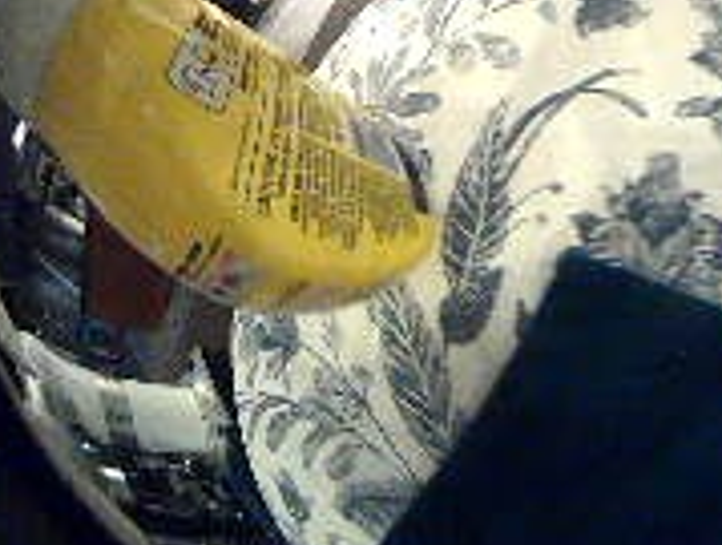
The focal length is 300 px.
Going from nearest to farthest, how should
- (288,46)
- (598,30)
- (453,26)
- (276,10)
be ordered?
(598,30) → (453,26) → (288,46) → (276,10)

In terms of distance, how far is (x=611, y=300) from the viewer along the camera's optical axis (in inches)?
3.33

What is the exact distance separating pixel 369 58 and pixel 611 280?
20.6 centimetres

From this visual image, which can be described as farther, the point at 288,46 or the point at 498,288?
the point at 288,46

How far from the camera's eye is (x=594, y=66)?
8.3 centimetres

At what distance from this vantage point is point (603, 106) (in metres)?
0.08

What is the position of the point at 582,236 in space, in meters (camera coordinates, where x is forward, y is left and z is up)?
(0.094, -0.079, 0.008)

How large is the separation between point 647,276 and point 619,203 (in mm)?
30

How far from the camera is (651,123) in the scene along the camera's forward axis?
2.76 inches

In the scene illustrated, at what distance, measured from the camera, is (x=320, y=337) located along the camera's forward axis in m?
0.19

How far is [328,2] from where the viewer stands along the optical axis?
75.01 inches

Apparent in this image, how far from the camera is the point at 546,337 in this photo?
10.1cm

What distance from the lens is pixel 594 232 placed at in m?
0.09

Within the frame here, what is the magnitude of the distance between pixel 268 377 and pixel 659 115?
0.27 m

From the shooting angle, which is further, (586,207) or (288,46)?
(288,46)

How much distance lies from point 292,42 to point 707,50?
2.75 m

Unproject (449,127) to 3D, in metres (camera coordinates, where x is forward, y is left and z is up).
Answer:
(0.136, -0.041, 0.070)

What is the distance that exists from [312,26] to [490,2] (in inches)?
99.03

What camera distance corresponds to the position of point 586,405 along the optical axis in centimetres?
9.2

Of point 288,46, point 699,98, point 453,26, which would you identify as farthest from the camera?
point 288,46

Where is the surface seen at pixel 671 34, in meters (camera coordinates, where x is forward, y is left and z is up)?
(0.054, -0.129, 0.094)

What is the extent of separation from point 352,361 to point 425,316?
0.05 meters
